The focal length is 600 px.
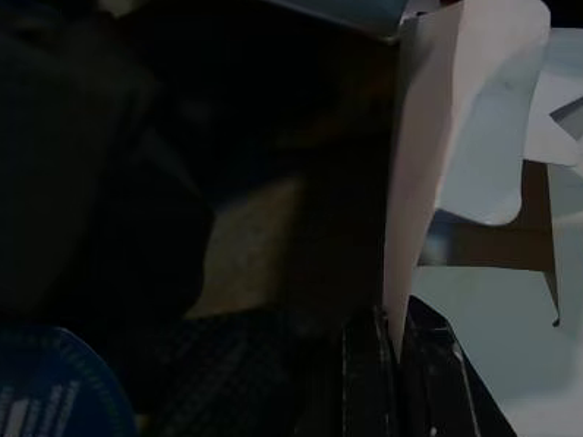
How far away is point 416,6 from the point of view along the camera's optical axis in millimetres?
138

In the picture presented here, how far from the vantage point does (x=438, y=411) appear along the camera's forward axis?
0.070 metres

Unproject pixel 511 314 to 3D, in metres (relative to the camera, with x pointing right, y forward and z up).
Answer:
(0.048, 0.128, -0.021)

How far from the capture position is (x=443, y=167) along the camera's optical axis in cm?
9.3

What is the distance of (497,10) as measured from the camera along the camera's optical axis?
0.330 ft

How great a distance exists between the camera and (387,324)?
0.090 m

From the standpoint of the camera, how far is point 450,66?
9.9 centimetres

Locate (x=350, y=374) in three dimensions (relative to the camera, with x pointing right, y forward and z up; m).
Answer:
(0.008, 0.079, -0.021)

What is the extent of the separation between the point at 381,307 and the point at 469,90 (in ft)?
0.124

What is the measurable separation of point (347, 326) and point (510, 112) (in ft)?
0.154

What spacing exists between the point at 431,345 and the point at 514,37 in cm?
5.5

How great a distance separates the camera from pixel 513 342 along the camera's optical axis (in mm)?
124

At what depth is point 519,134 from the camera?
104mm

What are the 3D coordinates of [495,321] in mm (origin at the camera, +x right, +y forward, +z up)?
(45, 127, -22)

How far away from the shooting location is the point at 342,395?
0.250 ft
